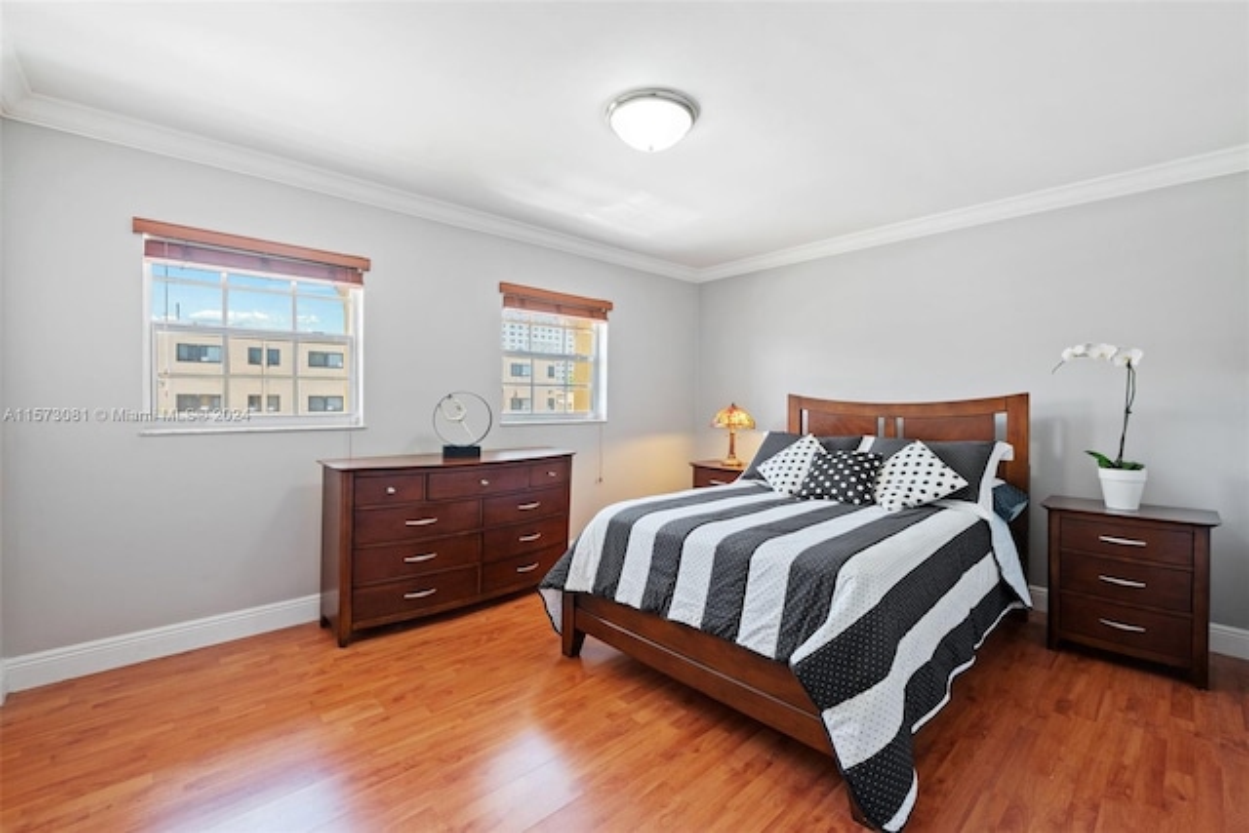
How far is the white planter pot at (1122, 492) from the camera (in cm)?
268.2
